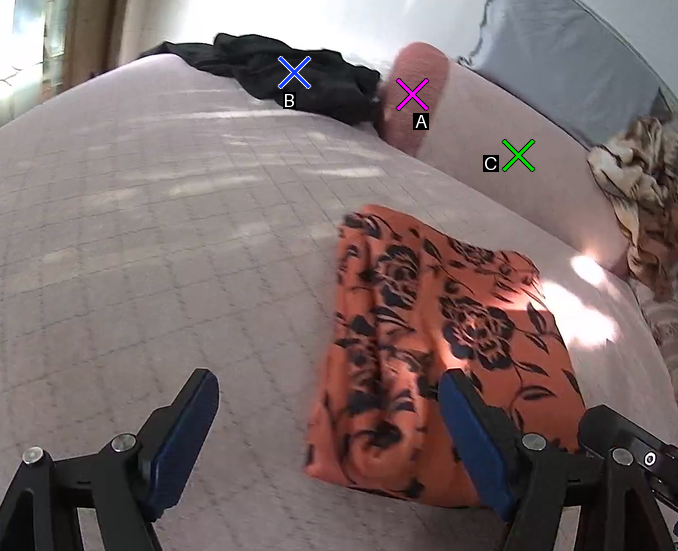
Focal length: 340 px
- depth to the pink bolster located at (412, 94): 605 millimeters.
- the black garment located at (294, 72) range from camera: 516 millimeters.
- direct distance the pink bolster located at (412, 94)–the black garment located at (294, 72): 238 millimeters.
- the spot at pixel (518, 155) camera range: 627 millimeters.
